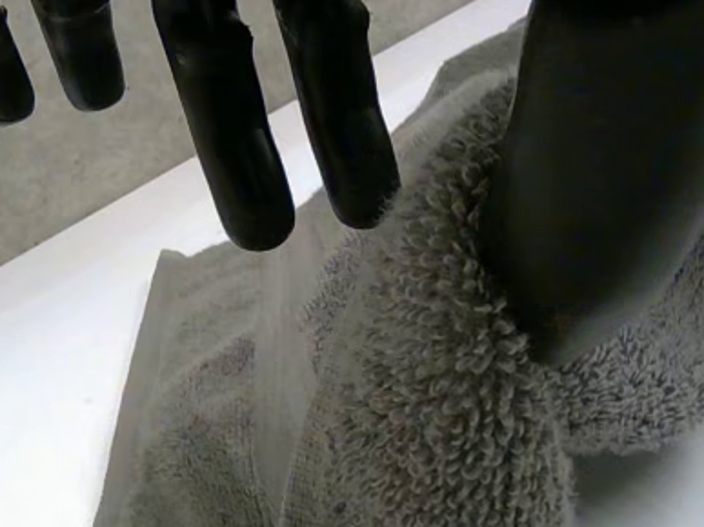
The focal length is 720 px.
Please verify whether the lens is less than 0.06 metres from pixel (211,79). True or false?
False
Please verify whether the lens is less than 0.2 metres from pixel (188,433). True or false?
False
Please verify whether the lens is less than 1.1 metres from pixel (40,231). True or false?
True
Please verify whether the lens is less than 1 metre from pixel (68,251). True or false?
True
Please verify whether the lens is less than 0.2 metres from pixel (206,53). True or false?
True
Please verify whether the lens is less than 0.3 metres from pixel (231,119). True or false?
True
